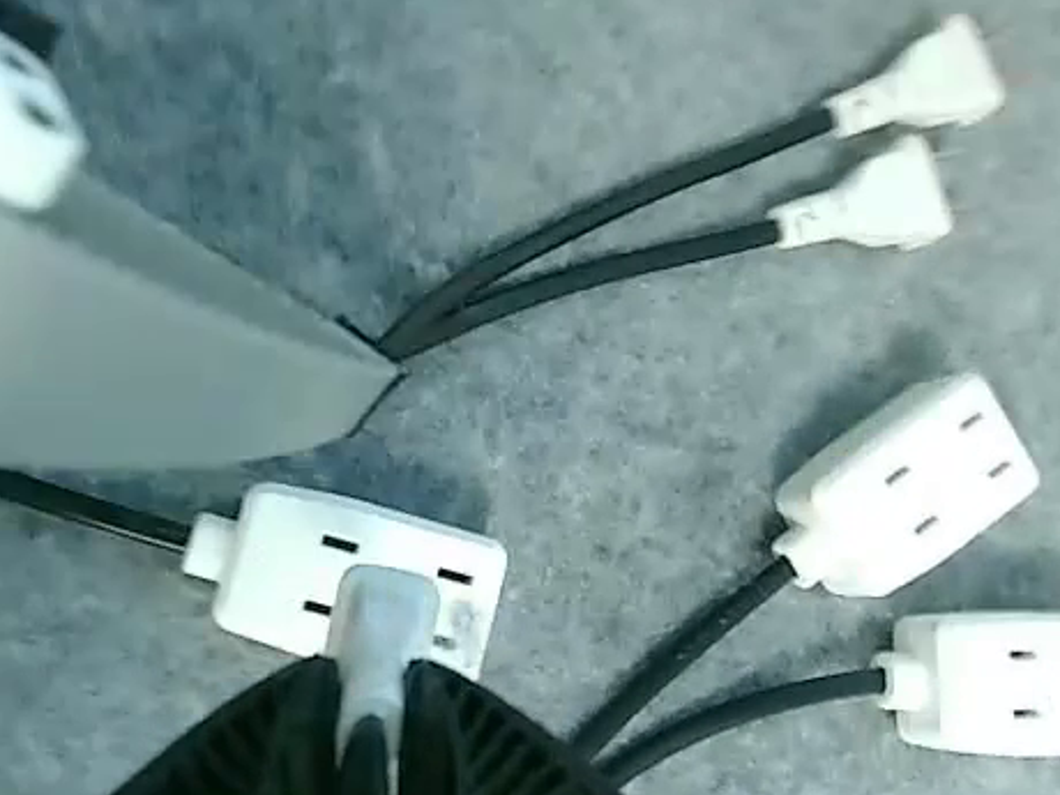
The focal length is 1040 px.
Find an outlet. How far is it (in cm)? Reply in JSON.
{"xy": [277, 561], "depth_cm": 19.1}
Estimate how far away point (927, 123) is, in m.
0.25
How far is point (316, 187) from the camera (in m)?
0.22
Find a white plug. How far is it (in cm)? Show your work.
Position in the image: (943, 79)
Opposite edges: (835, 132), (990, 55)
Apparent size = √((990 - 835)² + (132 - 55)²) = 173 px
Physical size ≈ 4.4 cm
Depth = focal length · physical size / apparent size = 1040 · 4.4 / 173 = 26.5 cm
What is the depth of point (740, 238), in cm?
23.6
